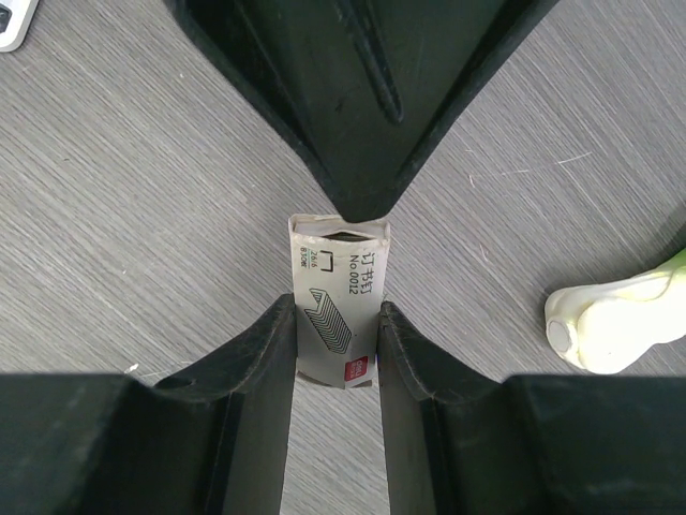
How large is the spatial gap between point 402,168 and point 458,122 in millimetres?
187

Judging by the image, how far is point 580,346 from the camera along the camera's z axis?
248mm

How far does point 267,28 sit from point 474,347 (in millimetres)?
250

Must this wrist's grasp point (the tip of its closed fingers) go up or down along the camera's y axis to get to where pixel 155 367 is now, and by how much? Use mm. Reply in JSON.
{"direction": "down", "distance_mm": 44}

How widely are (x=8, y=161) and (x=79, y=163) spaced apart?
0.033m

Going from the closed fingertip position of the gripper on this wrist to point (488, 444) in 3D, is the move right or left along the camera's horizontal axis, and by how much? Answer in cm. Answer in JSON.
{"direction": "right", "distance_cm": 1.7}

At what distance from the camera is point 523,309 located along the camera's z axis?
28.8cm

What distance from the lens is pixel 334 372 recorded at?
138 millimetres

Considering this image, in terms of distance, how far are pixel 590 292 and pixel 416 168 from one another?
0.687 feet

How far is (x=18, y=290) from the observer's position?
21.6 centimetres

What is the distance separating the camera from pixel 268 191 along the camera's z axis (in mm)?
243

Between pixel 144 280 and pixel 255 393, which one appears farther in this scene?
pixel 144 280

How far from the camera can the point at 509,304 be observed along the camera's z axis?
28.5cm

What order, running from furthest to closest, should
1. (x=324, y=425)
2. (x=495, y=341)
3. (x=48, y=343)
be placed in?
(x=495, y=341), (x=324, y=425), (x=48, y=343)

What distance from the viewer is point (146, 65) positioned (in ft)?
0.732

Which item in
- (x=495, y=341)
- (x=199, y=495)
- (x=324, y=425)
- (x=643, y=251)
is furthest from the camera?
(x=643, y=251)

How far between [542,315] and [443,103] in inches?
9.75

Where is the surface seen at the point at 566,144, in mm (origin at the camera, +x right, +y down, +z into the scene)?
(153, -77, 287)

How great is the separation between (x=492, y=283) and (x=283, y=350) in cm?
20.9

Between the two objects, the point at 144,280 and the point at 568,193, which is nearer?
the point at 144,280

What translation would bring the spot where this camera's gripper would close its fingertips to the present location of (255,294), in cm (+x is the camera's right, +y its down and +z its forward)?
(-4.9, 0.4, 9.6)

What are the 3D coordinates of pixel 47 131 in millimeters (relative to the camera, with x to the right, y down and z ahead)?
(-153, -65, 214)

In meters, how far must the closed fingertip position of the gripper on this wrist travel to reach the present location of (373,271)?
0.031

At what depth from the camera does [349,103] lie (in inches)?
3.48

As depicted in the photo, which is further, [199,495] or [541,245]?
[541,245]

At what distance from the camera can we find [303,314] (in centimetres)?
13.2

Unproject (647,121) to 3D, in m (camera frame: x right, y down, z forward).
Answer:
(0.220, -0.098, 0.301)
